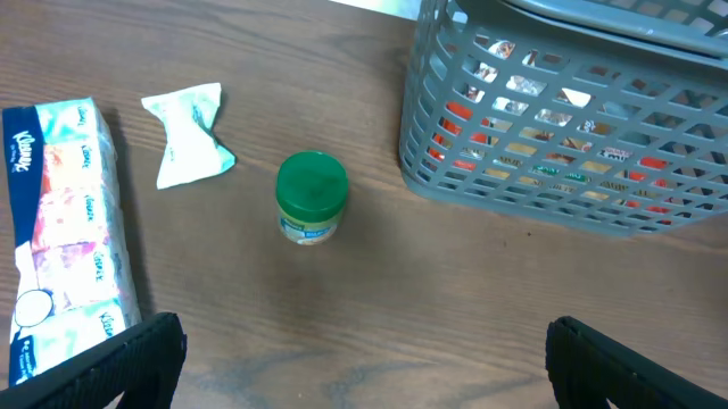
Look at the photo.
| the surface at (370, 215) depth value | 426 mm |
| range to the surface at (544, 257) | 444 mm |
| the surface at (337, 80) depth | 519 mm |
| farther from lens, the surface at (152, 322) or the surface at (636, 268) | The surface at (636, 268) |
